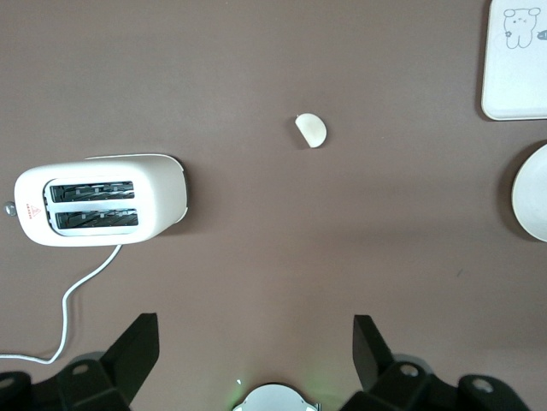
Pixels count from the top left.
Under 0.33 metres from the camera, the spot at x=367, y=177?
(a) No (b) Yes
a
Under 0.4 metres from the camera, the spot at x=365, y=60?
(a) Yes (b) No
b
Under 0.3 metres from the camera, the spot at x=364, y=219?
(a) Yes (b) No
b
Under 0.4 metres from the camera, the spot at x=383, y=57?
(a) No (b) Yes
a
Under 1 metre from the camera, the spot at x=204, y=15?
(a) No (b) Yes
b
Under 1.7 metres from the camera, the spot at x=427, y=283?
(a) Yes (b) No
a
